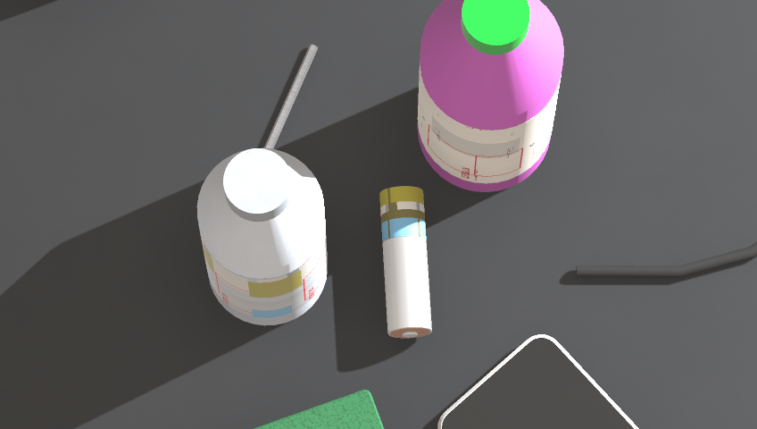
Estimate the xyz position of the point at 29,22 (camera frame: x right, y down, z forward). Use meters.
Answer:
(-0.172, -0.094, 1.648)

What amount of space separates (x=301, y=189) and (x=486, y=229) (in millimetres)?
147

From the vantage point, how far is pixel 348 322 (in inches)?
63.23

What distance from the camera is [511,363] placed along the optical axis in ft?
5.22

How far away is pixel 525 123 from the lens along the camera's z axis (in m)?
1.53

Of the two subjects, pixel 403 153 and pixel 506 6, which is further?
pixel 403 153

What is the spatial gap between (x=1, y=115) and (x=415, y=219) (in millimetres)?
210

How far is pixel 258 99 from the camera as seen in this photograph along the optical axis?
163.7 cm

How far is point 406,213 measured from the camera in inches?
62.97

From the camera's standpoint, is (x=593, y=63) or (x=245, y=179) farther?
(x=593, y=63)

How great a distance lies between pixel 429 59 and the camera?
1.51m

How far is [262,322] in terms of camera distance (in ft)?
5.25

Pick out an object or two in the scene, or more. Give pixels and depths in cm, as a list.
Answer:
- bottle (263, 236): 149.4 cm

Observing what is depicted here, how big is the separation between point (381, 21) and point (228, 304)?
0.543 feet

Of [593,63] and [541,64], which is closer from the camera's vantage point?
[541,64]

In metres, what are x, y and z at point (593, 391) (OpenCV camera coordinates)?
(0.102, 0.083, 1.588)

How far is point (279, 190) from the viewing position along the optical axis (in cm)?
147.3

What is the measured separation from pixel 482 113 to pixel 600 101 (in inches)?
5.53
